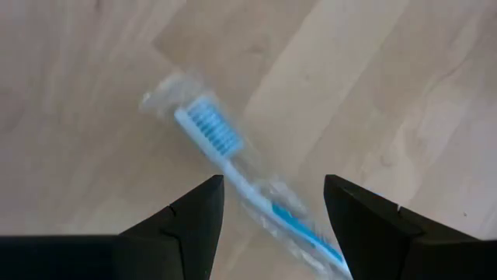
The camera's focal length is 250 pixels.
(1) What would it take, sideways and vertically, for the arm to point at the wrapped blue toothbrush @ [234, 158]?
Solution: Left: 0.018 meters; up: 0.004 meters
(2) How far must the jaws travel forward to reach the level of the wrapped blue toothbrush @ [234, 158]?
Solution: 0.018 meters
